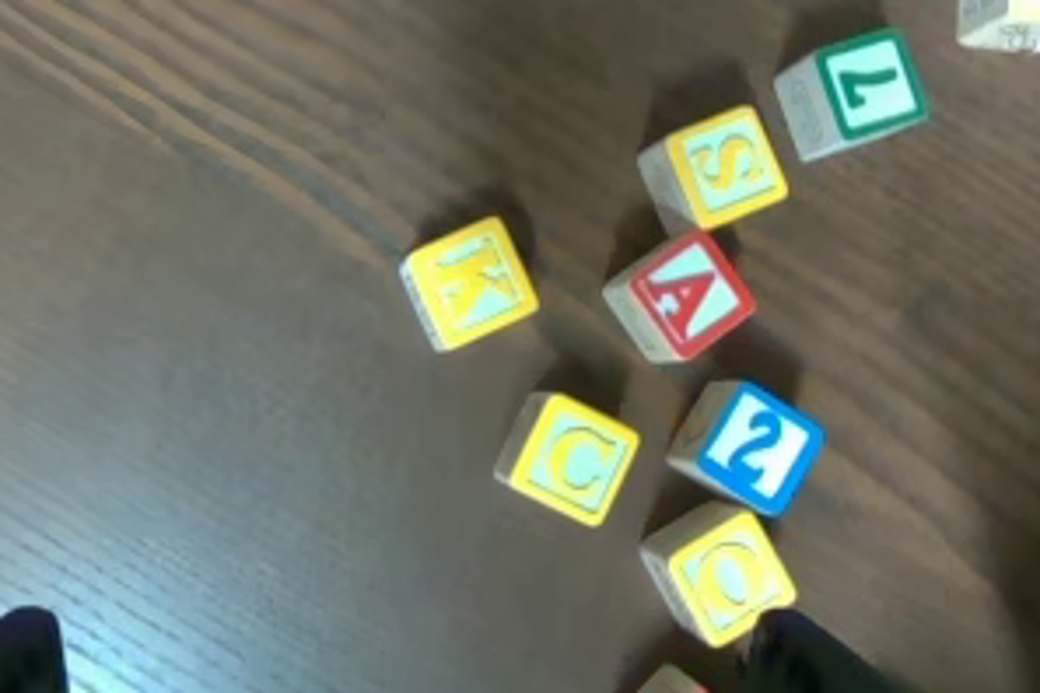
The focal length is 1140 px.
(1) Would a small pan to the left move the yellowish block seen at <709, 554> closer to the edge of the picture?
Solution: Yes.
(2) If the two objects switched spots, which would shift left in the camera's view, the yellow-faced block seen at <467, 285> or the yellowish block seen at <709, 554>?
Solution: The yellowish block.
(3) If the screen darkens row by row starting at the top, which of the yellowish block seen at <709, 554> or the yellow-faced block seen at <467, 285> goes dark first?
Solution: The yellow-faced block.
